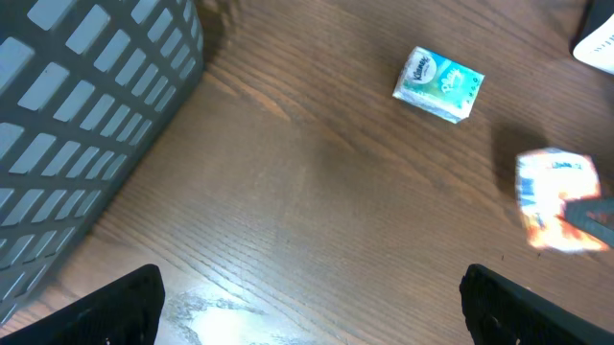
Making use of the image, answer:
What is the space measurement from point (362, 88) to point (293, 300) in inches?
9.05

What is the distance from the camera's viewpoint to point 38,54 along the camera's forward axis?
142 mm

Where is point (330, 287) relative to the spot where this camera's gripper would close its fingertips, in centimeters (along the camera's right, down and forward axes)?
(2.2, 7.9, 21.2)

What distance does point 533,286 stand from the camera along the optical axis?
311 millimetres

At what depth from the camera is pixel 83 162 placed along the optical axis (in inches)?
8.65

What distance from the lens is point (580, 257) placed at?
316 mm

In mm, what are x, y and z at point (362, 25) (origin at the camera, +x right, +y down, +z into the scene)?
(59, -165, 345)

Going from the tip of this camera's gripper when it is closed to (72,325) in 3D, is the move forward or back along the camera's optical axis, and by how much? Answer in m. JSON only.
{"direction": "back", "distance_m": 0.032}

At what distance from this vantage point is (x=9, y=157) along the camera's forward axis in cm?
16.0

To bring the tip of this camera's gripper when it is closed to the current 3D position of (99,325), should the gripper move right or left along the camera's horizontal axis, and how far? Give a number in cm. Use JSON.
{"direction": "left", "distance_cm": 4.7}

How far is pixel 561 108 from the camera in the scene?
337mm

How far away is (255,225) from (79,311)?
0.248m

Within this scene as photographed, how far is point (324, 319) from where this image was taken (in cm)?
30.3

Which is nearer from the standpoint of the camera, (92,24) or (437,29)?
(92,24)

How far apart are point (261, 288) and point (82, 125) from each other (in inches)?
8.10

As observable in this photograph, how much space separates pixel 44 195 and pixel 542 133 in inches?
17.65

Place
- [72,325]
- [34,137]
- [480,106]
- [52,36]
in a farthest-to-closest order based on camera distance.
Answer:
[480,106] > [34,137] > [52,36] > [72,325]

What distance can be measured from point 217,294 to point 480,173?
11.62 inches

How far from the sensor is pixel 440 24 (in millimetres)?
348

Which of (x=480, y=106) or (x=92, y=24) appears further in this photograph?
(x=480, y=106)

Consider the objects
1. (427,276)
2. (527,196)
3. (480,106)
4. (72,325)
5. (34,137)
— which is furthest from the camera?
(480,106)

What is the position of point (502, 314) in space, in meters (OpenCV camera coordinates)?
(0.046, 0.034, 0.074)

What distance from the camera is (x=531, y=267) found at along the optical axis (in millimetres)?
313

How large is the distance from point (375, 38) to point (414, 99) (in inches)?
3.33

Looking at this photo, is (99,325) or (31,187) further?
(31,187)

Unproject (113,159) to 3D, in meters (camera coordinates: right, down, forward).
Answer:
(-0.161, -0.011, 0.255)

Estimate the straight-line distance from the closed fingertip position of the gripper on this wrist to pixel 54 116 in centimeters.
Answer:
17.1
